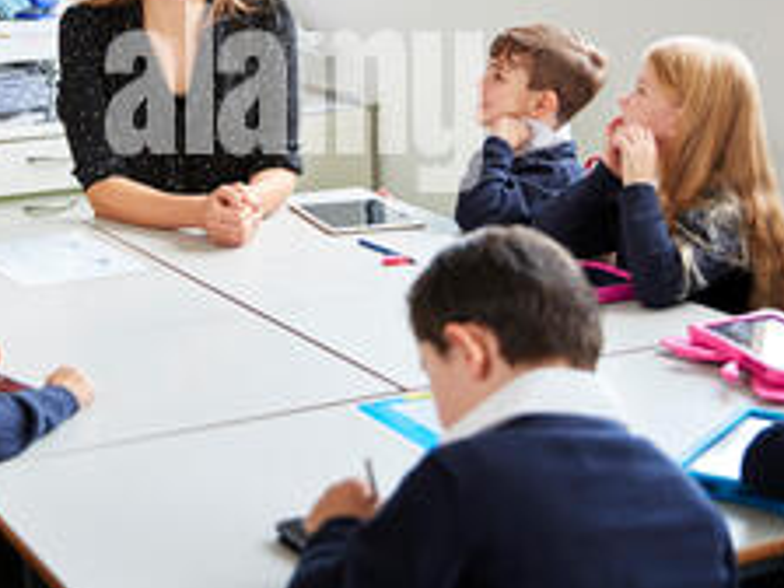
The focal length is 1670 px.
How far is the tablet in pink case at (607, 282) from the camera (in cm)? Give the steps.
Endpoints: (580, 262), (633, 298)
Real size: about 9.1 cm
Size in the image = sqrt((633 - 580)^2 + (298 - 262)^2) = 64 px
Distance from the camera = focal length * real size / size in the image = 1670 * 9.1 / 64 = 237.5 cm
